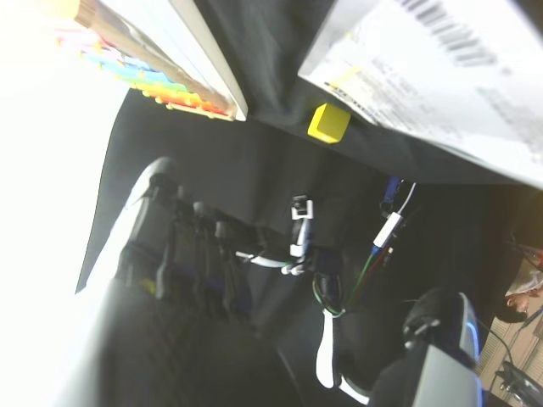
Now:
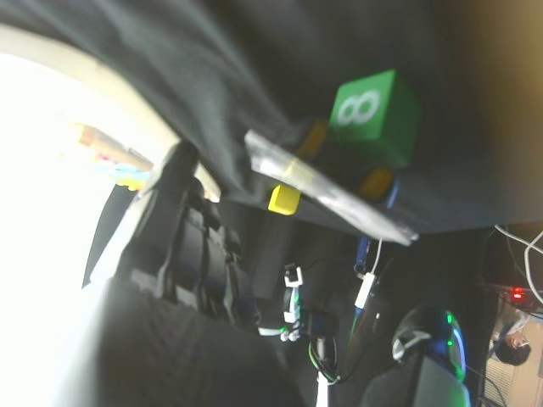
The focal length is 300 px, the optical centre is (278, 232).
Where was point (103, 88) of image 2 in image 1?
out of view
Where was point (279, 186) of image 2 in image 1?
[325, 106]
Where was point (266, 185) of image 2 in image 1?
[309, 102]
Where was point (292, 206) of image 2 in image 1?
[337, 132]
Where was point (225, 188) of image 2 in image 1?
[255, 103]
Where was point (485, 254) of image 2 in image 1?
[523, 213]
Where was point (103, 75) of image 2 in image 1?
out of view
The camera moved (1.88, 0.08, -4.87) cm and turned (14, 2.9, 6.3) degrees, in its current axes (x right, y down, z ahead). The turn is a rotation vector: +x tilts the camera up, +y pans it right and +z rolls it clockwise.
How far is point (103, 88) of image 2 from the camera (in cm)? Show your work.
In image 1: out of view, so can't triangulate
Depth by eye ≈ 15.2 cm
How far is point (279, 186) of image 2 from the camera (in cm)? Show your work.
In image 1: (325, 106)
Lens distortion: small
Without the rotation = (325, 106) rotated by (-14, -2.9, -6.3) degrees = (298, 183)
Shift in x = 298 - 279 = 19 px
Pixels from centre = 298 - 278 = 20 px
Depth = (focal length · move right - pixels from centre · move ahead) / shift = (300 · 1.88 - 20 · (-4.87)) / 19 = (564 - (-97.4)) / 19 = 661.4 / 19 = 34.8 cm
